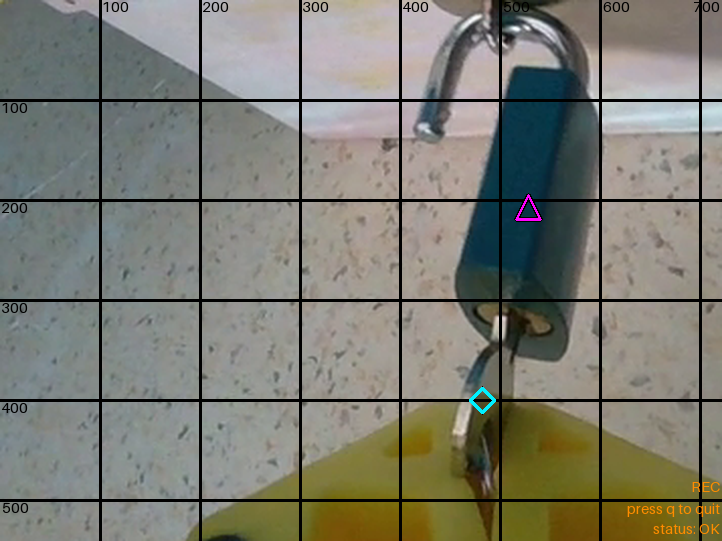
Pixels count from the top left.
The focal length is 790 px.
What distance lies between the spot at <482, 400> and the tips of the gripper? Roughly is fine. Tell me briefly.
approx 16mm

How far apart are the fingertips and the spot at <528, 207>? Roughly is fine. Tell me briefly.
Roughly 31mm.

